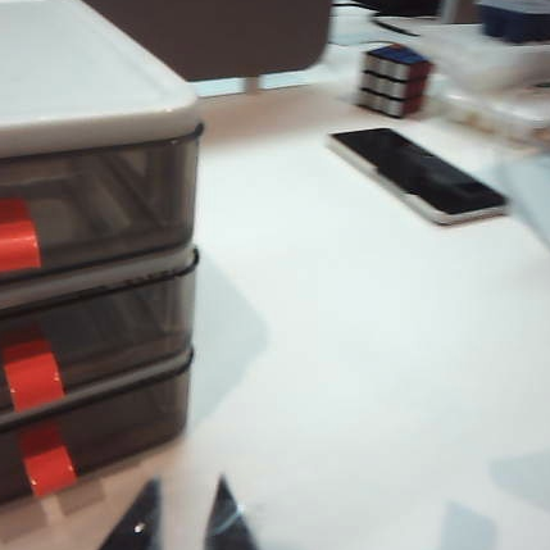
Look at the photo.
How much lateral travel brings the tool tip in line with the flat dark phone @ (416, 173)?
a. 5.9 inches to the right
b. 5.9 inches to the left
a. 5.9 inches to the right

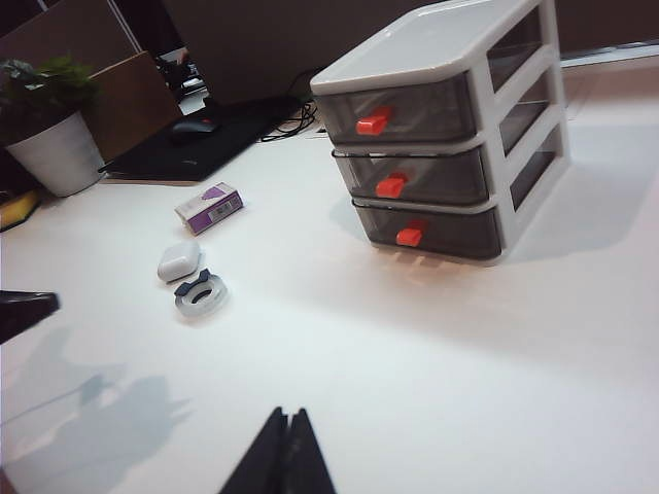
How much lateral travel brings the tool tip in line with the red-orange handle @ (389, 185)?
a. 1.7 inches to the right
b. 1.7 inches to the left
a. 1.7 inches to the right

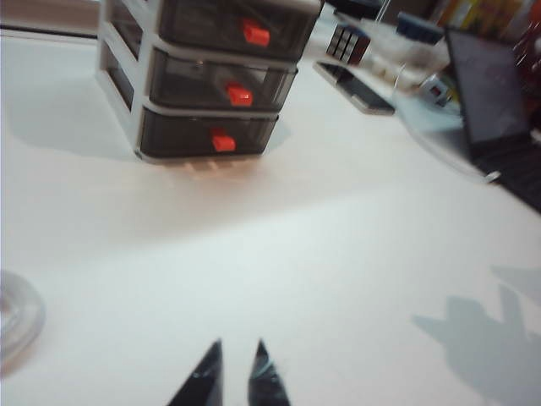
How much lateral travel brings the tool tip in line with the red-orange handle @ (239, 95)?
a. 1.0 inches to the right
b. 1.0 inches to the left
b. 1.0 inches to the left

